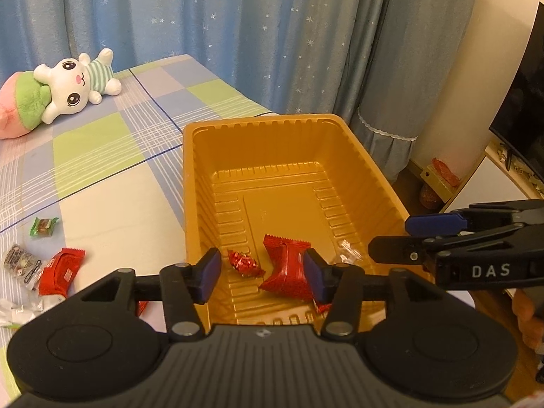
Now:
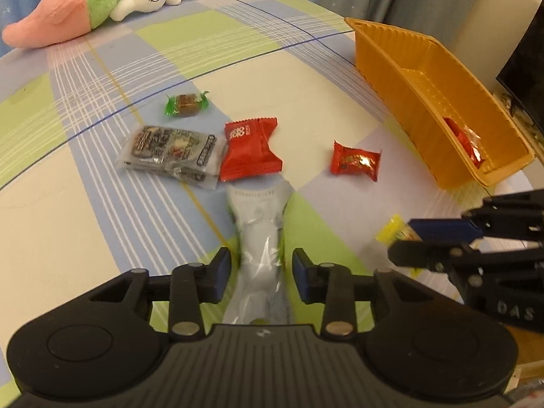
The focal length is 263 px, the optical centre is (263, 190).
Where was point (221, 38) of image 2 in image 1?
[101, 152]
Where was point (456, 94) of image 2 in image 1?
[351, 191]
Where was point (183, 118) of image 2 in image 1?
[42, 238]
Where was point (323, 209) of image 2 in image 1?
hidden
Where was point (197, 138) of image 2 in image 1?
[31, 262]
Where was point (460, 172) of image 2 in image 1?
hidden
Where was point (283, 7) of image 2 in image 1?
[187, 99]
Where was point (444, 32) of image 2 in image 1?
[427, 85]
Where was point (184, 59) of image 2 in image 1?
[64, 177]
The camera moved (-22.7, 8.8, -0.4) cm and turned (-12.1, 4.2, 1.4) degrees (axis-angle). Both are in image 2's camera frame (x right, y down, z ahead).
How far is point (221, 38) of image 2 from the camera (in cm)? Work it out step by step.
In image 1: (101, 152)
Lens distortion: too large to triangulate
Estimated depth ≈ 32.3 cm
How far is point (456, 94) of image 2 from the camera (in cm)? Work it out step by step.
In image 1: (351, 191)
Lens distortion: too large to triangulate
Estimated depth ≈ 31.8 cm
